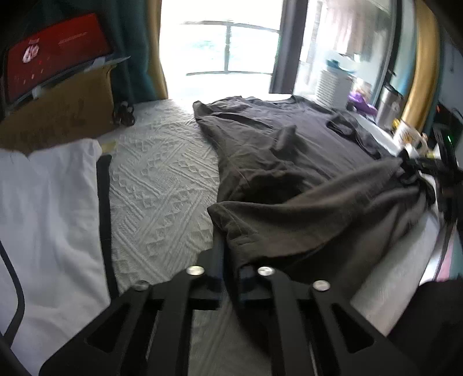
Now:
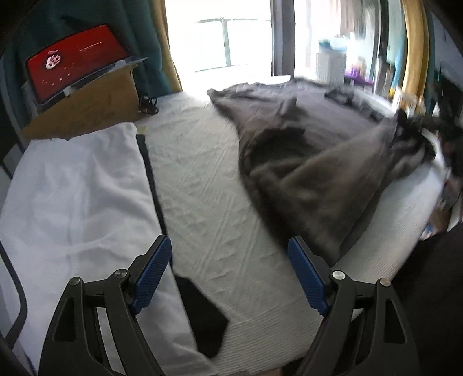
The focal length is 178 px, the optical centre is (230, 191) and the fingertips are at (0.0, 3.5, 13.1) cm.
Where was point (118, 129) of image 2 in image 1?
[79, 150]
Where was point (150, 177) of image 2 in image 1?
[107, 222]
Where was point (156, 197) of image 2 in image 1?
[111, 254]
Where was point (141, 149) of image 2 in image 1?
[99, 184]
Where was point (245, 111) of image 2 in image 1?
[234, 139]
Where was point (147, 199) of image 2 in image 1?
[96, 267]
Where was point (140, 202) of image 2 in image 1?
[89, 272]
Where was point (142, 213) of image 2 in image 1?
[92, 289]
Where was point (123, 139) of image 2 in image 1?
[81, 167]
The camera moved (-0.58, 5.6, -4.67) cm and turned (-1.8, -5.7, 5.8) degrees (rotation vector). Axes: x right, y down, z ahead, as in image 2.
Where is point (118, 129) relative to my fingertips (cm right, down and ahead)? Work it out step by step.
Match in image 1: (79, 150)
Lens distortion: too large to triangulate
Estimated depth ≈ 22.5 cm
Right of the camera ≈ -17.3 cm
Down from the camera ≈ -9.7 cm
From the fingertips = (right, down, depth) - fingertips = (-17.3, -9.7, 22.5) - (0.0, 3.5, 13.1) = (-17.3, -13.2, 9.4) cm
Between the fingers? no
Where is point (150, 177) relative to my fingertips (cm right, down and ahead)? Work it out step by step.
Match in image 1: (107, 222)
Lens distortion: too large to triangulate
Estimated depth ≈ 20.2 cm
Right of the camera ≈ -9.7 cm
Down from the camera ≈ -1.8 cm
From the fingertips = (right, down, depth) - fingertips = (-9.7, -1.8, 20.2) - (0.0, 3.5, 13.1) = (-9.7, -5.3, 7.1) cm
Between the fingers? no
